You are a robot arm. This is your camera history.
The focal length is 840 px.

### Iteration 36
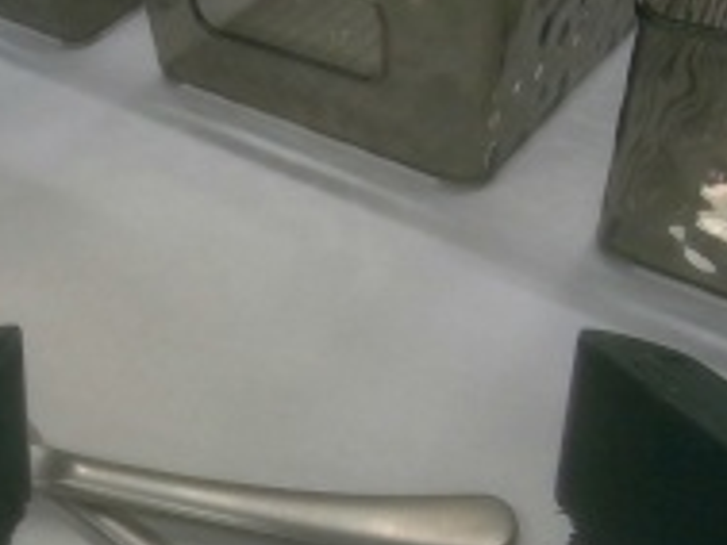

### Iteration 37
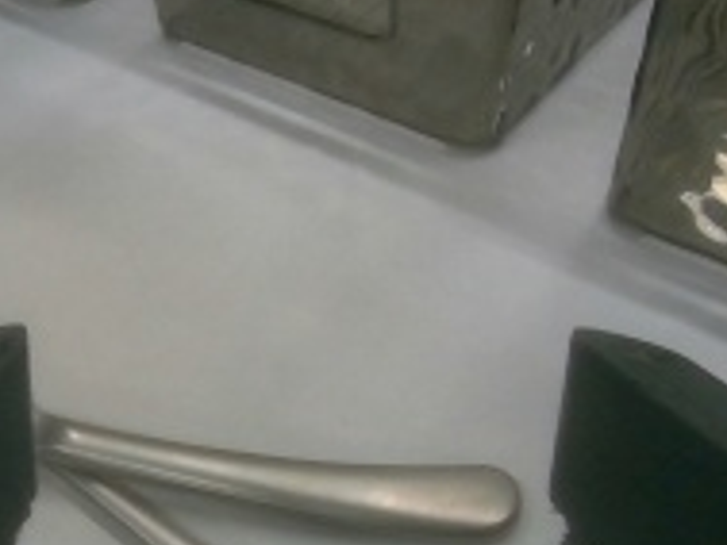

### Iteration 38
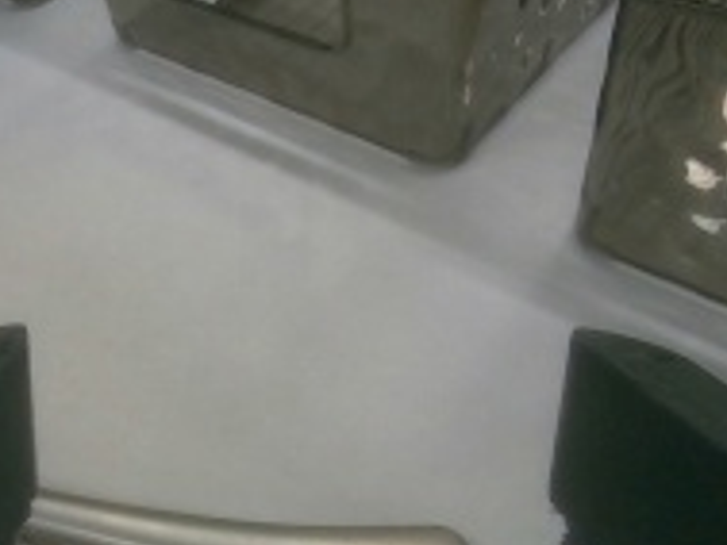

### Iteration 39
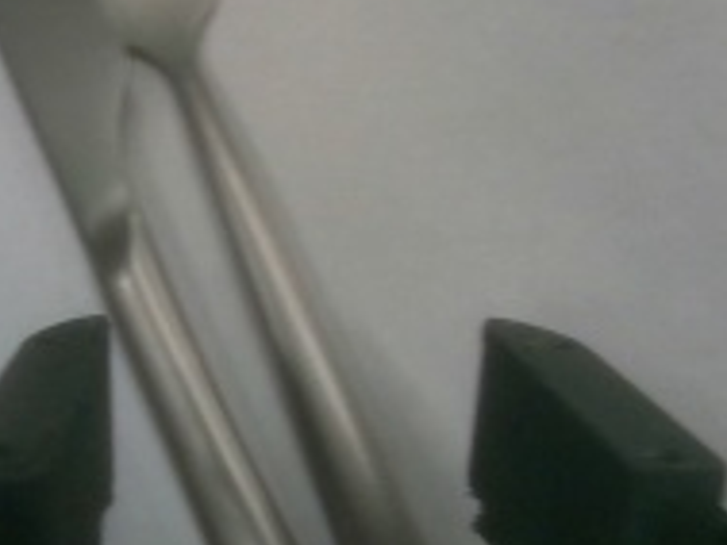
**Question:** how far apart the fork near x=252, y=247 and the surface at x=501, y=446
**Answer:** 2.4 in

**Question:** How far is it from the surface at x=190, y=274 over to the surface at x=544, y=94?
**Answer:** 2.6 in

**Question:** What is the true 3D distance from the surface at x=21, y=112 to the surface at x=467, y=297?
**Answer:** 3.3 in

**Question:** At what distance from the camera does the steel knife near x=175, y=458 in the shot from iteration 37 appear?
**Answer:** 7.7 in

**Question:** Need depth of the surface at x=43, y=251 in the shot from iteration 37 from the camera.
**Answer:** 10.1 in

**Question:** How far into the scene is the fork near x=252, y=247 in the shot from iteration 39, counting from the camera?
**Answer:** 5.4 in

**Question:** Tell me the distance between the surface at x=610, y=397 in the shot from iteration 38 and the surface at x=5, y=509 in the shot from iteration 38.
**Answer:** 2.6 in

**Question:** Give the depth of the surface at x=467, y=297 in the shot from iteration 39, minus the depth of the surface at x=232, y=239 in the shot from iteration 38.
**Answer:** -4.3 in

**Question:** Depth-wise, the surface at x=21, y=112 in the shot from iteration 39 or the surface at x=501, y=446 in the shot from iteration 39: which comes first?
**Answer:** the surface at x=501, y=446 in the shot from iteration 39

